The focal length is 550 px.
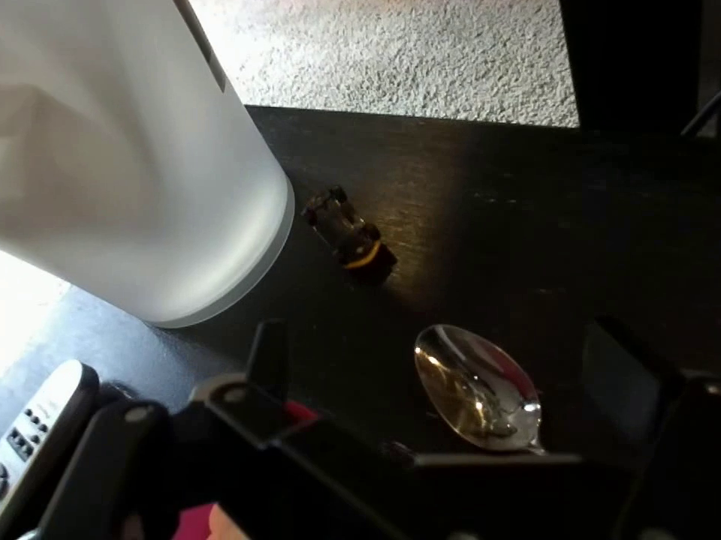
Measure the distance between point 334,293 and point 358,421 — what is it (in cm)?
8.7

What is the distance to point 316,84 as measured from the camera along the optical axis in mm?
1261

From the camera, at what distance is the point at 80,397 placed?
355 millimetres

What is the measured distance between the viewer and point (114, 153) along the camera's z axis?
0.276 m

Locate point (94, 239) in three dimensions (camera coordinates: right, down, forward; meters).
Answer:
(-0.149, -0.017, 0.301)

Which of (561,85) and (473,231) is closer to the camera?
(473,231)

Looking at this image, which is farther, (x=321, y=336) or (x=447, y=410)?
(x=321, y=336)

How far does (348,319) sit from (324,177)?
0.129m

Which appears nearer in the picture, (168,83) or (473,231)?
(168,83)

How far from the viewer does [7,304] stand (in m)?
1.647

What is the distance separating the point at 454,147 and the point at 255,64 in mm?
1231

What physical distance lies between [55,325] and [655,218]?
441 mm

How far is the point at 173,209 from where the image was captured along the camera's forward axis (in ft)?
1.035

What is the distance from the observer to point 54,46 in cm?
23.9

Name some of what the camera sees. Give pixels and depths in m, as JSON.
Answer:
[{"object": "shiny spoon", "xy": [475, 391], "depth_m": 0.256}, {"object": "remote", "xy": [13, 457], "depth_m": 0.346}]

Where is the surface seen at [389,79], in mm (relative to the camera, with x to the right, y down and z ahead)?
(58, -394, 1143)

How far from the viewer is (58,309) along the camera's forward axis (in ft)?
1.509

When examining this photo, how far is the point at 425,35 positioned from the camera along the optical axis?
1173 mm
